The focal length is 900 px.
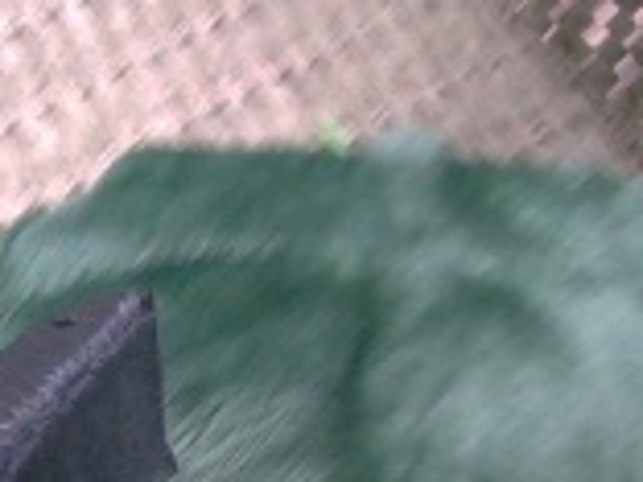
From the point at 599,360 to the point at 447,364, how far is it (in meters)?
0.024

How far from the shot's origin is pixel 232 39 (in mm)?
238

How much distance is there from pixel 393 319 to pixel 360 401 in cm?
1.3

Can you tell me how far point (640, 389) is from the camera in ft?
0.439

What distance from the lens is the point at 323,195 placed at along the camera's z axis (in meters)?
0.148

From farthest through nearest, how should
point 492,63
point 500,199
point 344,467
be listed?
point 492,63, point 500,199, point 344,467

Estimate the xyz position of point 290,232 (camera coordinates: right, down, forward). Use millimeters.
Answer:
(-4, -1, 144)

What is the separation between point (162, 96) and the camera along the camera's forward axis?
232 mm

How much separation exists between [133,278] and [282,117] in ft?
0.303

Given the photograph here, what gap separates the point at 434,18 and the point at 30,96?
0.104 m

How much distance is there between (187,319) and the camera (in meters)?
0.141

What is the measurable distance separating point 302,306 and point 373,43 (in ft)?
0.372

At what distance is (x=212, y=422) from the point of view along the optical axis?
0.436 ft

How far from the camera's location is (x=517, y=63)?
0.739 ft

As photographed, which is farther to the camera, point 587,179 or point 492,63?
point 492,63

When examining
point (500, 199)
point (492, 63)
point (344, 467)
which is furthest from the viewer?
point (492, 63)

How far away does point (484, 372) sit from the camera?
0.421 feet

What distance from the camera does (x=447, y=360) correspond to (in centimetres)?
12.9

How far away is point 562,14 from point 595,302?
0.099 m

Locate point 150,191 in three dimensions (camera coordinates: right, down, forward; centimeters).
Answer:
(-2.8, -0.8, 15.4)

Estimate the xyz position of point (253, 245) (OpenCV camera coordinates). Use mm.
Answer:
(-10, 1, 144)

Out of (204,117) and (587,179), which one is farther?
(204,117)

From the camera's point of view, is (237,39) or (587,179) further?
(237,39)
